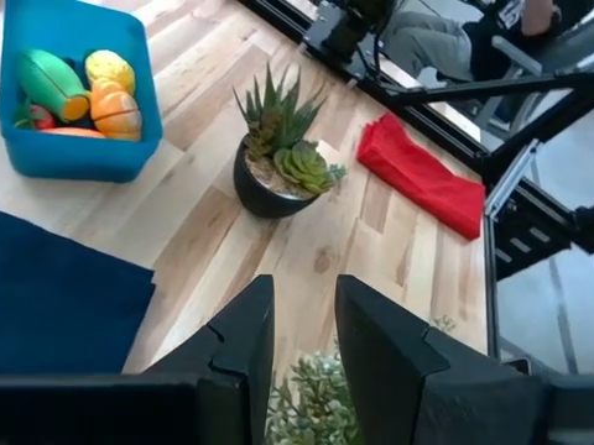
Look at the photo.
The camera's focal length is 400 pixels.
Say the depth of the spot at pixel (x=402, y=397). Measure in centimeters.

6.5

Along the viewing direction, how far away is the spot at pixel (x=208, y=168)? Measure in centimeters.

45.0

Tell me how far into the scene the spot at pixel (x=279, y=296) sits, measured from the camera. Measure in centimeters.

40.6

